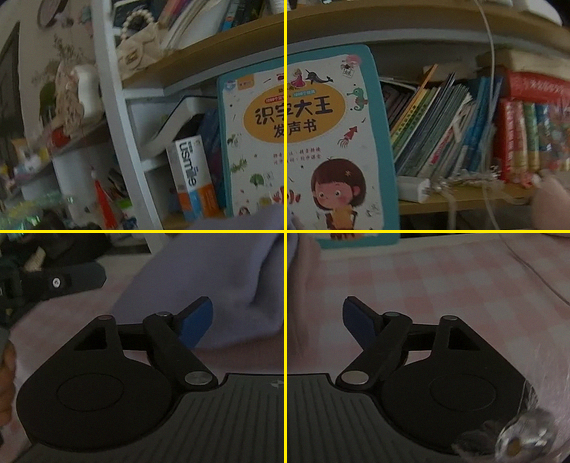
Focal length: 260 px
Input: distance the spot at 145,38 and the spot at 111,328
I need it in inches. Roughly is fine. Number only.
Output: 19
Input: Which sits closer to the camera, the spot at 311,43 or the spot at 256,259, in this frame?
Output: spot at 256,259
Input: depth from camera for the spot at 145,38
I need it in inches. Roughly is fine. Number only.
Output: 13
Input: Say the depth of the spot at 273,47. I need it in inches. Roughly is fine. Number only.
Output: 15
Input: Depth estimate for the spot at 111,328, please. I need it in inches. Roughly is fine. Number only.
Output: 3
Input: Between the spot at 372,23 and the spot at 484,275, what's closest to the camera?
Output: spot at 484,275
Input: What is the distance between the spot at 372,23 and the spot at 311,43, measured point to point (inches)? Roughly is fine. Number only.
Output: 4
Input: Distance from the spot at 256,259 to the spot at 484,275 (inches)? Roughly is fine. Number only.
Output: 9
